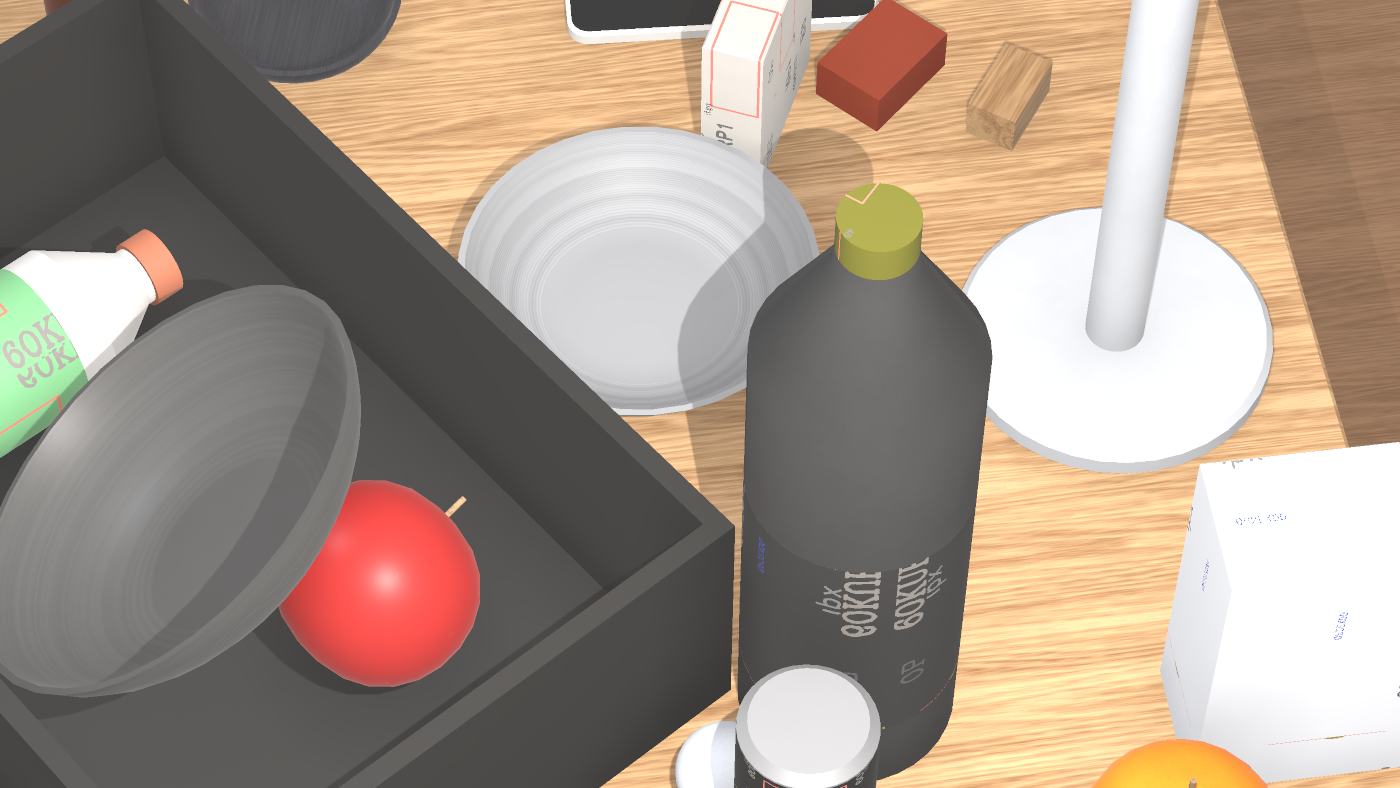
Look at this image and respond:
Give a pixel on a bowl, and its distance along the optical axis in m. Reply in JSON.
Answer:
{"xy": [640, 260], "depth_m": 1.752}

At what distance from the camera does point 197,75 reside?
169.5cm

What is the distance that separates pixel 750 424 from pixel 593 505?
16.8cm

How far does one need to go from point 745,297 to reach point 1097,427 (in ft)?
0.542

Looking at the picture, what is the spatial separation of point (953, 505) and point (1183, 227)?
12.93 inches

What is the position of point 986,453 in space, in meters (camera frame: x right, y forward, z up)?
(0.121, 1.699, -0.025)

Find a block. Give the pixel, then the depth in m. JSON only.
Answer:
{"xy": [1009, 97], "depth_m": 1.786}

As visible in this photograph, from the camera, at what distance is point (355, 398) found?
152.4 centimetres

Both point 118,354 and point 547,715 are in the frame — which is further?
point 118,354

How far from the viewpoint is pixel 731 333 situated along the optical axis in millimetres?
1729

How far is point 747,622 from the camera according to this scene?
156.1 cm

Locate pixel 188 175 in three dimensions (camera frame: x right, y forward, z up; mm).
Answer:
(-226, 1774, 97)

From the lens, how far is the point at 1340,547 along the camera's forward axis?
1.492 m

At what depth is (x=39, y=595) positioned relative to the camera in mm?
1602

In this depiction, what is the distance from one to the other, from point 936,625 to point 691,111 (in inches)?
14.24

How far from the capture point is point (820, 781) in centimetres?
145.4

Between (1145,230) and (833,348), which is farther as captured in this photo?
(1145,230)

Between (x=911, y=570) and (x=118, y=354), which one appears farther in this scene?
(x=118, y=354)

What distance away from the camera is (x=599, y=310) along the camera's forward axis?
5.695 feet
